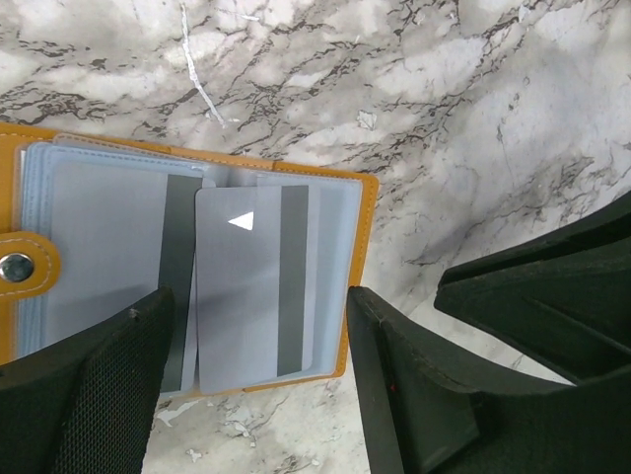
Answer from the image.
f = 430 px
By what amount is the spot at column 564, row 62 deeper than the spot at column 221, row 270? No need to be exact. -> 11 cm.
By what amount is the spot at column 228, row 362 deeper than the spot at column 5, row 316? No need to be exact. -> 4 cm.
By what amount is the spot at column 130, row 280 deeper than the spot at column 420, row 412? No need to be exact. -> 7 cm.
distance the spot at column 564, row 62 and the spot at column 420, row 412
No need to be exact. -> 28 cm.
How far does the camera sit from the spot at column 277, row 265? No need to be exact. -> 18 cm.
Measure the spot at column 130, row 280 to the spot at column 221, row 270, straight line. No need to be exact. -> 3 cm.
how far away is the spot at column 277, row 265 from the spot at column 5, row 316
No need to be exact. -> 10 cm.
